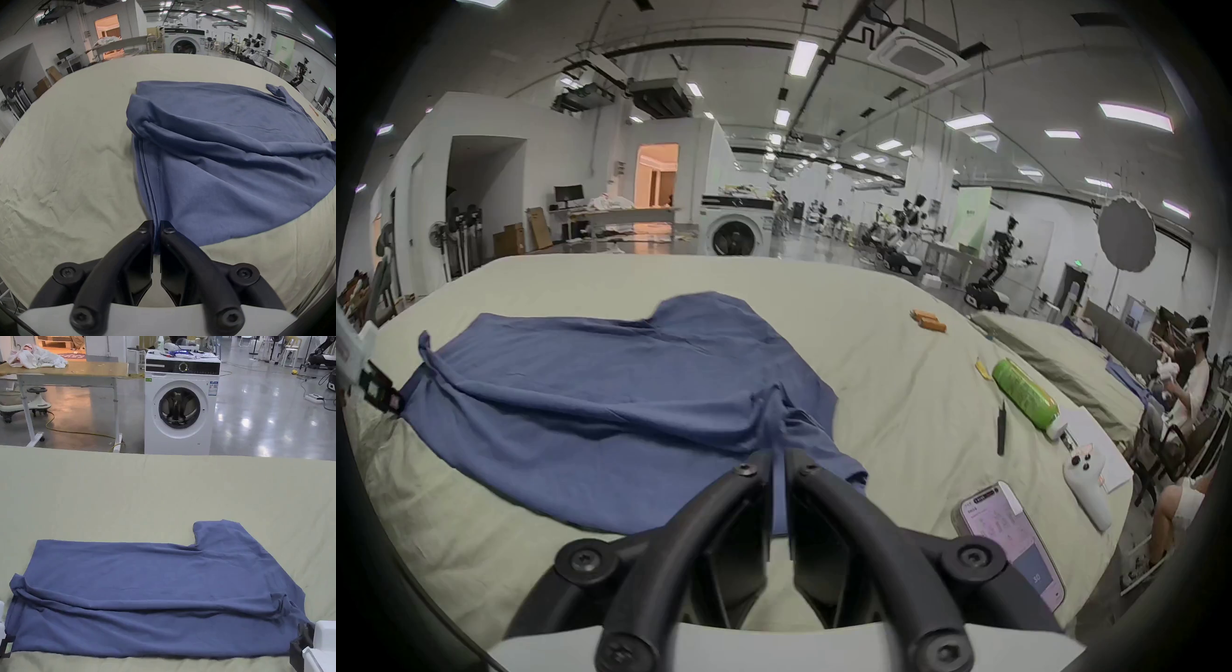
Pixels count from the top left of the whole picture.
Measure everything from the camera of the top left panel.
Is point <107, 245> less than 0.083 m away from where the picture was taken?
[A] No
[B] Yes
A

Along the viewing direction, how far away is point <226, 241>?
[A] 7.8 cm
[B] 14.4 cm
B

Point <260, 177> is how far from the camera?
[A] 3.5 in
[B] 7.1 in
B

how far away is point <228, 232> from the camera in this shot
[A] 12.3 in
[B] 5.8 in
B

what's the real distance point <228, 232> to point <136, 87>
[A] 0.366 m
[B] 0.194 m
A

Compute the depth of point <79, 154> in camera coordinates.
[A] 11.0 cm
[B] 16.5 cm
B

